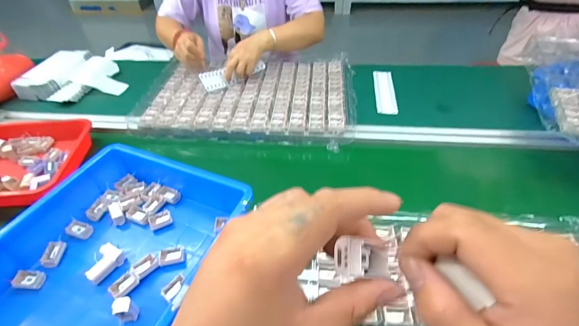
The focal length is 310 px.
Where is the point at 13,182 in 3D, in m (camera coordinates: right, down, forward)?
(-0.528, 0.037, 0.591)

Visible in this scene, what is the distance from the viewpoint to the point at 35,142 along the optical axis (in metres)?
0.676

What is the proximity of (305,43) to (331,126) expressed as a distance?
1.108ft

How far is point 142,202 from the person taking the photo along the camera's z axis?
1.726 feet

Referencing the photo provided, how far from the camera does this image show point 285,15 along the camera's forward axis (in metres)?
0.915

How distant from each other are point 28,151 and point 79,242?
0.318 metres

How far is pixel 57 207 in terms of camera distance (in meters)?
0.476

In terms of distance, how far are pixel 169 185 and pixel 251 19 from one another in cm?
58.7

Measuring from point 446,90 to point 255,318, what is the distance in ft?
2.536

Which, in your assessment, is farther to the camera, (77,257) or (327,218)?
(77,257)

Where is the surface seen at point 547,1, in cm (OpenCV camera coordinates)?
(65.3, -40.9, 81.0)

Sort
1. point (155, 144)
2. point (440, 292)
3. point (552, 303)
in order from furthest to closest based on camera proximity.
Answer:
point (155, 144)
point (440, 292)
point (552, 303)

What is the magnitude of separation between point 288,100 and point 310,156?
0.496ft

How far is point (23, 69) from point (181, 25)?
432 millimetres

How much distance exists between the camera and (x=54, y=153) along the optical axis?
25.81 inches

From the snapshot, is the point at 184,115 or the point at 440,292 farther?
the point at 184,115

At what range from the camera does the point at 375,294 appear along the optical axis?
0.167 m

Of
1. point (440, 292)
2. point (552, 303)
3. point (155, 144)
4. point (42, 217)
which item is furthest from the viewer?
point (155, 144)

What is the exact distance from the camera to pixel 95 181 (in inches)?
20.52

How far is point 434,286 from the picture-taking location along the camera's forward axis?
0.532 feet

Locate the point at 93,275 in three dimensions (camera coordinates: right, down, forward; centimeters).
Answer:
(-26.7, 15.3, 42.2)

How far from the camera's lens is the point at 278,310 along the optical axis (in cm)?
14.6

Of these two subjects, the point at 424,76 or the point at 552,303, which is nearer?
the point at 552,303
